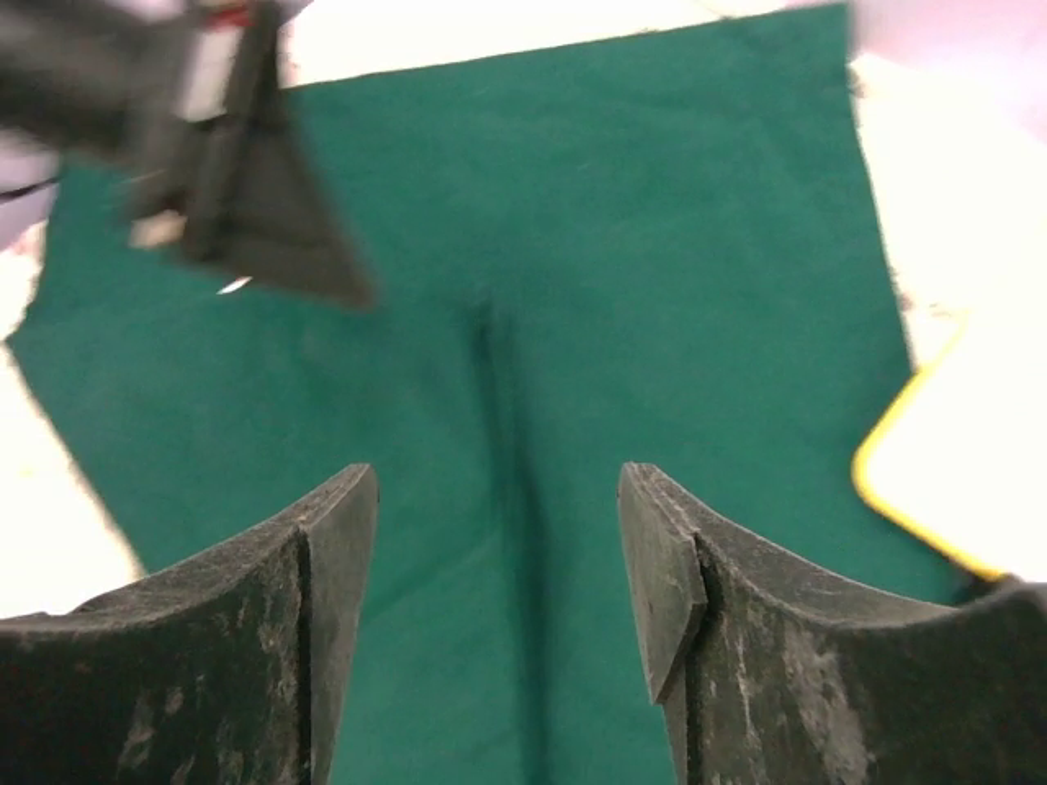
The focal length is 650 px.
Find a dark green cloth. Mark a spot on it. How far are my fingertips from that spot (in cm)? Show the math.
Where the fingertips would meet: at (496, 474), depth ≈ 14.9 cm
Dark green cloth: at (619, 236), depth ≈ 40.1 cm
Forward = object depth - fingertip depth = 40.1 - 14.9 = 25.2 cm
Right of the fingertips ≈ 6.4 cm
Down from the fingertips ≈ -11.7 cm
Straight-line distance = √(forward² + right² + down²) = √(25.2² + 6.4² + (-11.7)²) = 28.5 cm
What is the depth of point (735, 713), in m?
0.072
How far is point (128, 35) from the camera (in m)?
0.207
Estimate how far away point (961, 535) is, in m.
0.276
